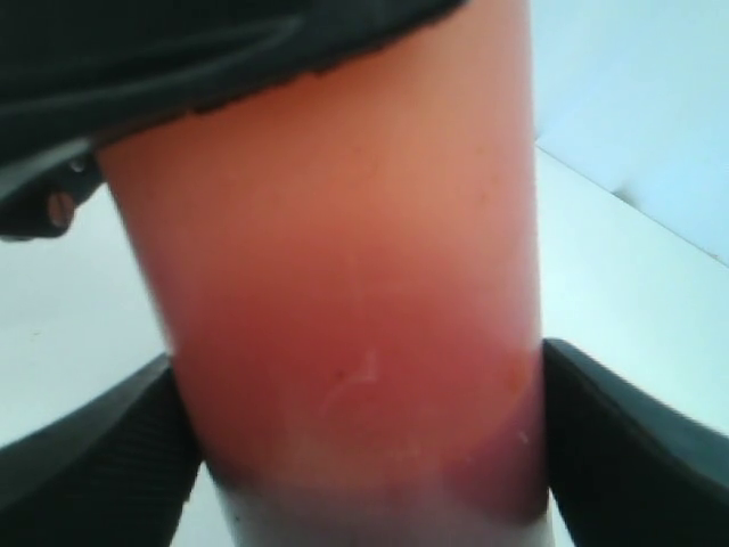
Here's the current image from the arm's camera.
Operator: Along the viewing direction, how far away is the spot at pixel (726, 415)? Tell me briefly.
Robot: About 364 mm from the camera.
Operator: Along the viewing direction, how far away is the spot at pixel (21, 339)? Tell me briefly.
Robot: About 512 mm from the camera.
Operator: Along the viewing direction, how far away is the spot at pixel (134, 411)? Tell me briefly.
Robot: About 89 mm from the camera.
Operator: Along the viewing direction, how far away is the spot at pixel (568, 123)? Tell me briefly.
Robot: About 668 mm from the camera.
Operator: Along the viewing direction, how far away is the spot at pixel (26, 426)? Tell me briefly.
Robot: About 418 mm from the camera.
